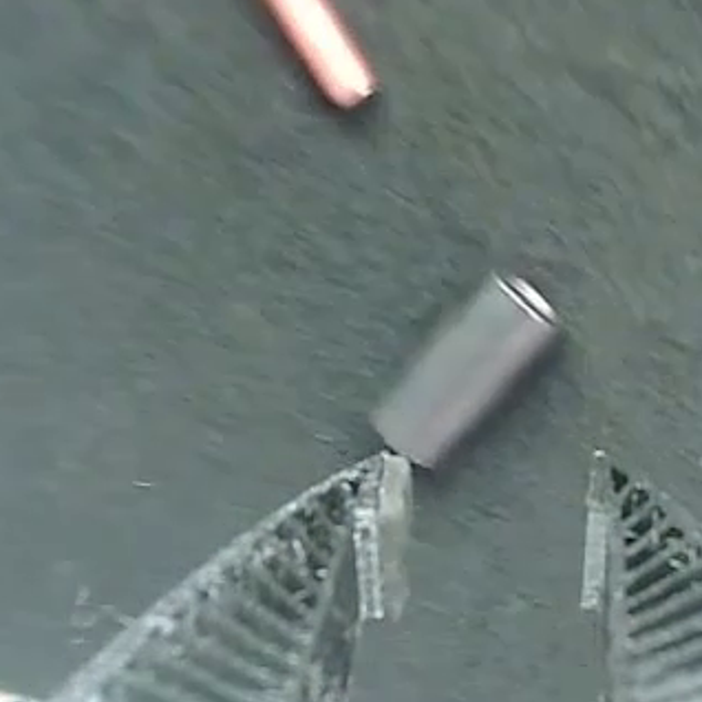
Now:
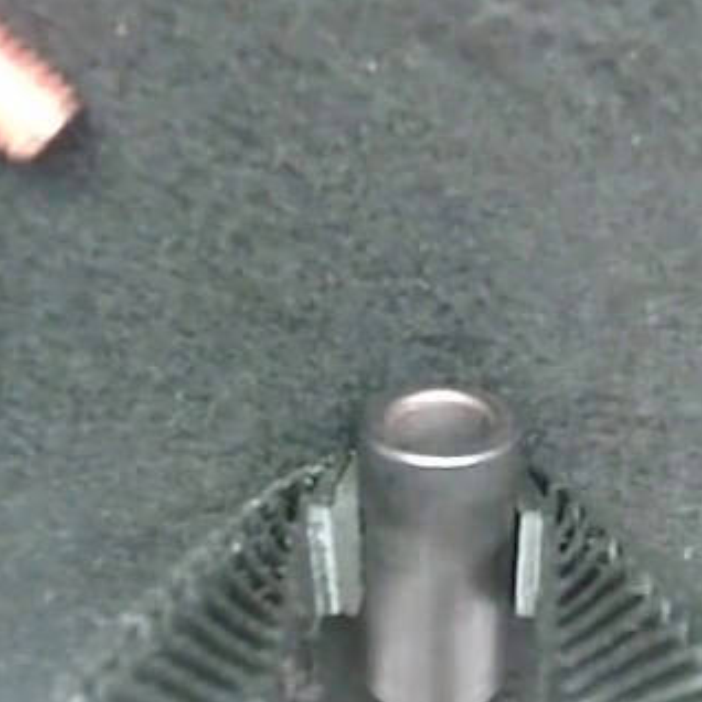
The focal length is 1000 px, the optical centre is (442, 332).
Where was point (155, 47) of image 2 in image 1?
[422, 60]
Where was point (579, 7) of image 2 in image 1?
[667, 66]
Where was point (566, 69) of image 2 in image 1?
[652, 101]
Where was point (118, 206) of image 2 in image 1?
[380, 150]
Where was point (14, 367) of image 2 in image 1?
[297, 242]
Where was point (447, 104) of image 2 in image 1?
[580, 115]
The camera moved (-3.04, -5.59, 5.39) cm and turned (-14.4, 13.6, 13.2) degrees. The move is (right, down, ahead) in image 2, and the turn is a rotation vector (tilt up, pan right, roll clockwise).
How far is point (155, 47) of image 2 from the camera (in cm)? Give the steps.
Same point in image 1: (422, 60)
Lens distortion: small
Corrected for the turn = (422, 60) rotated by (14.4, -13.6, -13.2) degrees = (59, -211)
Parallax in y = -211 - 47 = -258 px
Pixels from centre = -211 - 332 = -543 px
Depth = (focal length · move down - pixels from centre · move ahead) / parallax = (1000 · (-5.59) - (-543) · 5.39) / (-258) = (-5590 - (-2926.77)) / (-258) = -2663.23 / (-258) = 10.3 cm
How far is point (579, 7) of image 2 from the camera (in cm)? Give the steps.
Same point in image 1: (667, 66)
Lens distortion: small
Corrected for the turn = (667, 66) rotated by (14.4, -13.6, -13.2) degrees = (335, -242)
Parallax in y = -242 - 7 = -249 px
Pixels from centre = -242 - 332 = -574 px
Depth = (focal length · move down - pixels from centre · move ahead) / parallax = (1000 · (-5.59) - (-574) · 5.39) / (-249) = (-5590 - (-3093.86)) / (-249) = -2496.14 / (-249) = 10.0 cm
